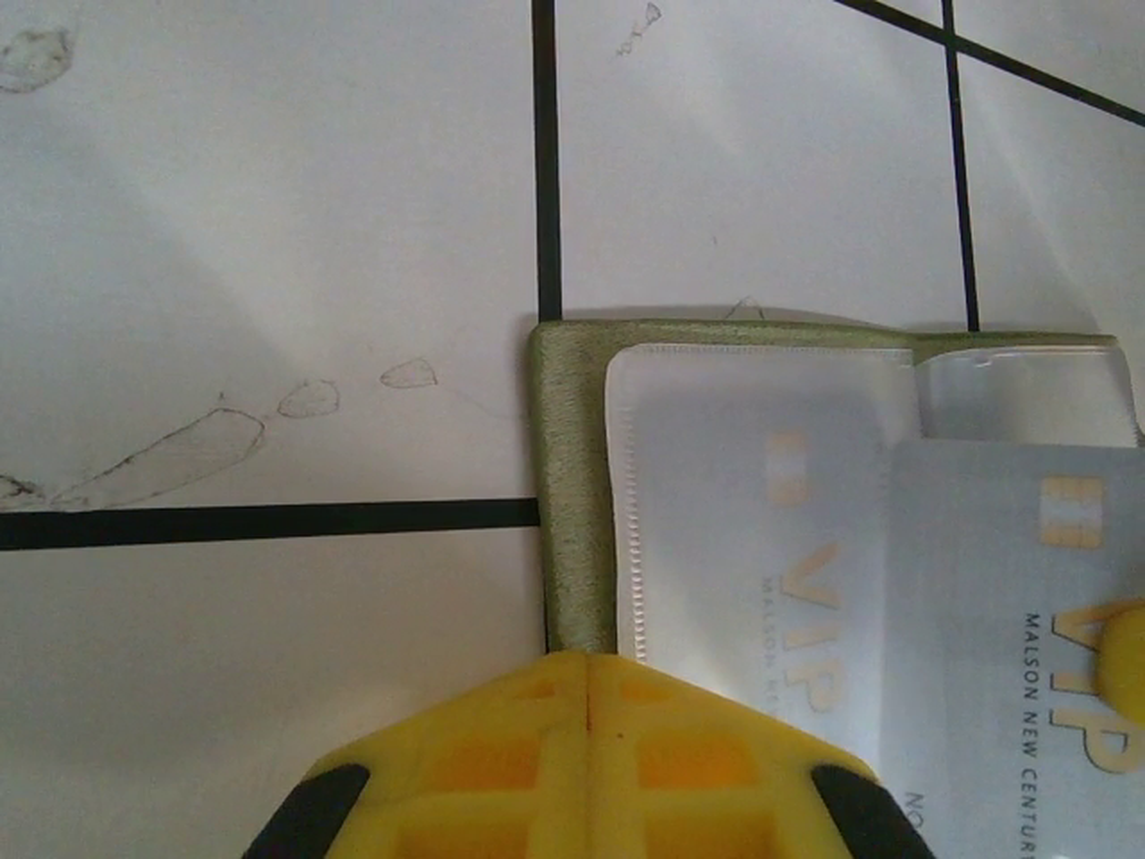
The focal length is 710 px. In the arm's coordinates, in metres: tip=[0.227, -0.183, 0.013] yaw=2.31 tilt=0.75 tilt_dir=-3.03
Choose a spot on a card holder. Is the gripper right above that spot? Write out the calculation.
Card holder: at (573, 469)
Where the gripper would land: (560, 683)
Error right in the picture: about 0.000 m
Error up in the picture: about 0.030 m
Picture right, in the arm's axes = (cos(yaw), sin(yaw)) = (cos(2.31), sin(2.31)) = (-0.674, 0.739)
Picture up, in the arm's axes = (-sin(yaw), cos(yaw)) = (-0.739, -0.674)
Move = error right * picture right + error up * picture up = 0.000 * (-0.674, 0.739) + 0.030 * (-0.739, -0.674) = (-0.022, -0.020) m
Target = tip + move = (0.227, -0.183) + (-0.022, -0.020) = (0.205, -0.203) m
Distance to move = sqrt((-0.022)^2 + (-0.020)^2) = 0.030 m
Lined up (within 0.02 m)? 0.030 >= 0.02, so no
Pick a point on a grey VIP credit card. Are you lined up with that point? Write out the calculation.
Grey VIP credit card: at (975, 609)
Where the gripper would land: (560, 683)
Error right in the picture: about 0.063 m
Error up in the picture: about 0.009 m
Picture right, in the arm's axes = (cos(yaw), sin(yaw)) = (cos(2.31), sin(2.31)) = (-0.674, 0.739)
Picture up, in the arm's axes = (-sin(yaw), cos(yaw)) = (-0.739, -0.674)
Move = error right * picture right + error up * picture up = 0.063 * (-0.674, 0.739) + 0.009 * (-0.739, -0.674) = (-0.049, 0.040) m
Target = tip + move = (0.227, -0.183) + (-0.049, 0.040) = (0.178, -0.143) m
Distance to move = sqrt((-0.049)^2 + 0.040^2) = 0.063 m
Lined up (within 0.02 m)? 0.063 >= 0.02, so no
